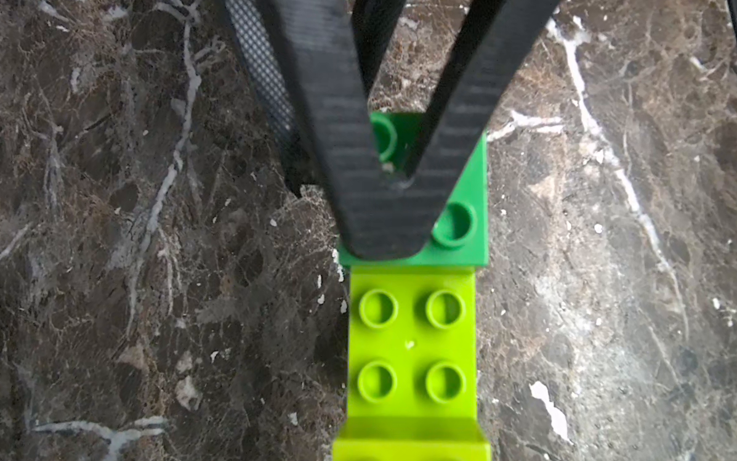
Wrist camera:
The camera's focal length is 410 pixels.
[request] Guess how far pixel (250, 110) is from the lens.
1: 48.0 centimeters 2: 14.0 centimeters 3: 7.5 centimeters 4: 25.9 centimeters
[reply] 4
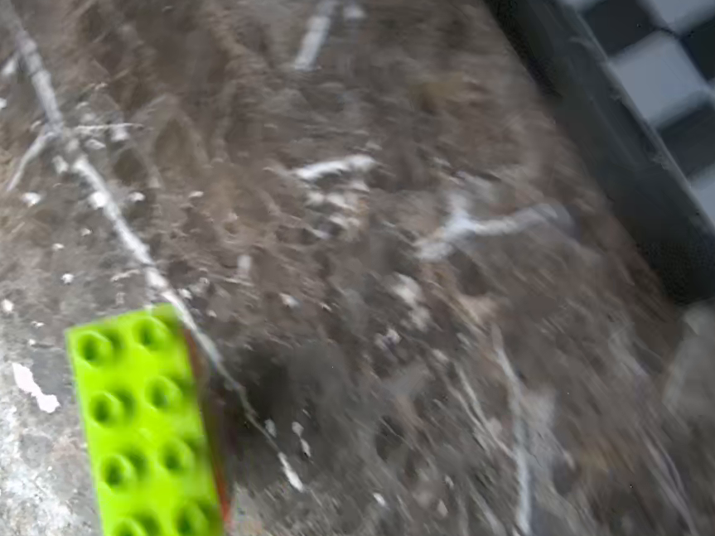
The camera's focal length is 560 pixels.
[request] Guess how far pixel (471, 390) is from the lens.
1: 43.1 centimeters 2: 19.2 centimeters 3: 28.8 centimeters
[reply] 3
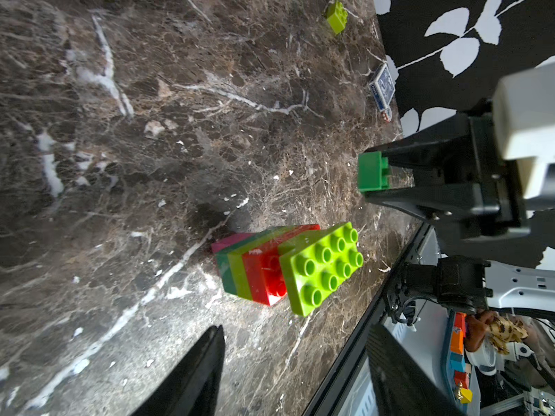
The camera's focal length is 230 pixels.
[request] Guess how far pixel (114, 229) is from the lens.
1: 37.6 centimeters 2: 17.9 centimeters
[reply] 2
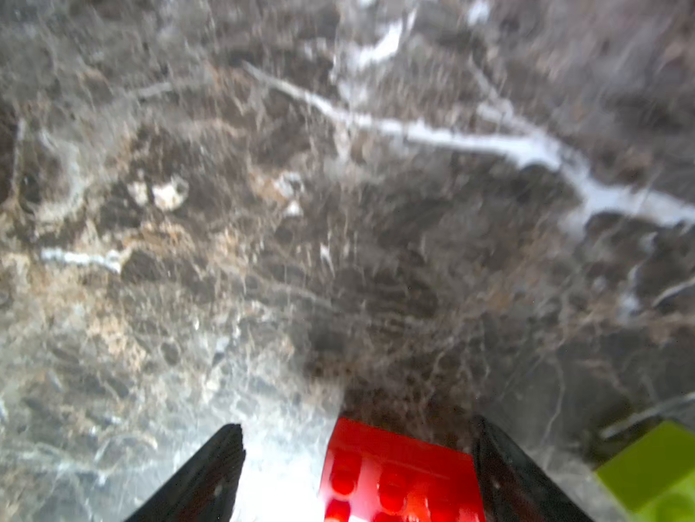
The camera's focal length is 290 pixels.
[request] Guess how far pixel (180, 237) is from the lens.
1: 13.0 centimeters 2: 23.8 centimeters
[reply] 1
